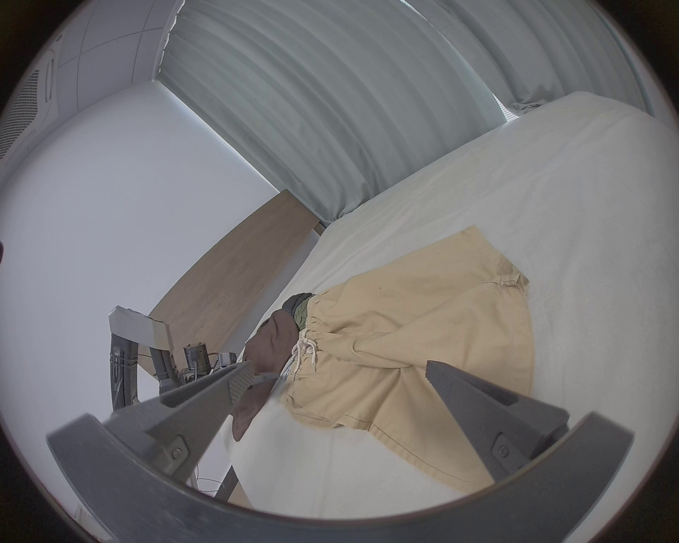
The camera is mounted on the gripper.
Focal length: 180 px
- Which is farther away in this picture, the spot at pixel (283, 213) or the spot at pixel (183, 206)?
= spot at pixel (283, 213)
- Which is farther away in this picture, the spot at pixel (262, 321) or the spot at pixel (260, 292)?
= spot at pixel (260, 292)
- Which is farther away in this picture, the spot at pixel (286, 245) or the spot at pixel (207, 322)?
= spot at pixel (286, 245)
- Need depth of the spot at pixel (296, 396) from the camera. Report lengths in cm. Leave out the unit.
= 33.9
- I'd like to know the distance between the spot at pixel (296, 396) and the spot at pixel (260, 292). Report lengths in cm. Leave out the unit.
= 79.9
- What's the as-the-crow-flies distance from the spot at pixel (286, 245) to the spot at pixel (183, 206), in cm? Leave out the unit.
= 75.1
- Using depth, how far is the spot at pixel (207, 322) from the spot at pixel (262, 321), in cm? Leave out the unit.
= 29.7
